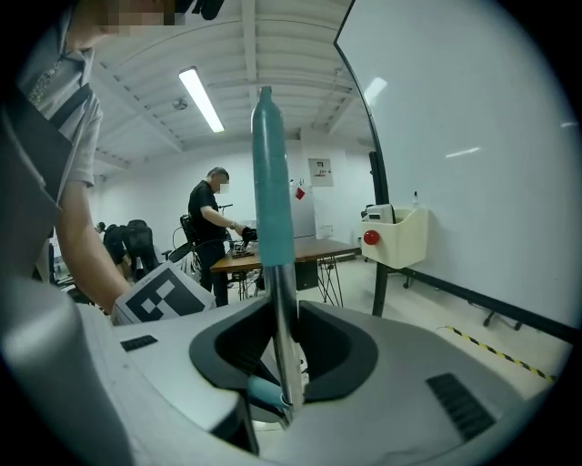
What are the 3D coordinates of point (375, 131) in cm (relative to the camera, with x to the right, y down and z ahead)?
(24.1, -27.5, 29.1)

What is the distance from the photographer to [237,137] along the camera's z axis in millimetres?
2383

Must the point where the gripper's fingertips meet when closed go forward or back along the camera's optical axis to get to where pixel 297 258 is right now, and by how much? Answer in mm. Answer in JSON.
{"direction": "forward", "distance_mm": 717}

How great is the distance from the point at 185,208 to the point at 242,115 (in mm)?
2033

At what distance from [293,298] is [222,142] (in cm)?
321.0

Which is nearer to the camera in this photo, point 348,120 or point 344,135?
point 348,120

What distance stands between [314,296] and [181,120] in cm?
348.0

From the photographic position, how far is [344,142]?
2496 millimetres

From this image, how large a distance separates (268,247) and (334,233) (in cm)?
268.6

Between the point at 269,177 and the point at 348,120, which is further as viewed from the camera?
the point at 348,120

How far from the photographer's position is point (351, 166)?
100.63 inches

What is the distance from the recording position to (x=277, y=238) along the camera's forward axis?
3.05 inches

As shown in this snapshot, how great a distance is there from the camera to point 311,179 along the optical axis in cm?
246.2

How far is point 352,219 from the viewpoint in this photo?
8.663 feet

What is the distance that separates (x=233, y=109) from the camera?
1.675 m

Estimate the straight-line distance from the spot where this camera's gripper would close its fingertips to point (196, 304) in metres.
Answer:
0.083

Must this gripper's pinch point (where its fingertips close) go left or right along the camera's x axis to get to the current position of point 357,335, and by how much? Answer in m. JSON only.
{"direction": "right", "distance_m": 0.043}

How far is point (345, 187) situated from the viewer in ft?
8.413

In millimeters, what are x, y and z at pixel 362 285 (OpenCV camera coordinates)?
(1015, 733, 1661)

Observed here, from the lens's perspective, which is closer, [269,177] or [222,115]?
[269,177]

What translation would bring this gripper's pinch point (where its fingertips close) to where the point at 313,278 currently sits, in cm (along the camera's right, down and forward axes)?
(35.1, 57.2, 166.0)

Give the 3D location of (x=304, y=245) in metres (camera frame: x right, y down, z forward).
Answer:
(0.142, 0.120, 1.166)

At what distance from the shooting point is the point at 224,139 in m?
2.351

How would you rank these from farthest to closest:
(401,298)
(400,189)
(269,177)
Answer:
(401,298) > (400,189) > (269,177)

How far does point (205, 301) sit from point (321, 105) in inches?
109.76

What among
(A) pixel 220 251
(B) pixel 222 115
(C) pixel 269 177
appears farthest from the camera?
(B) pixel 222 115
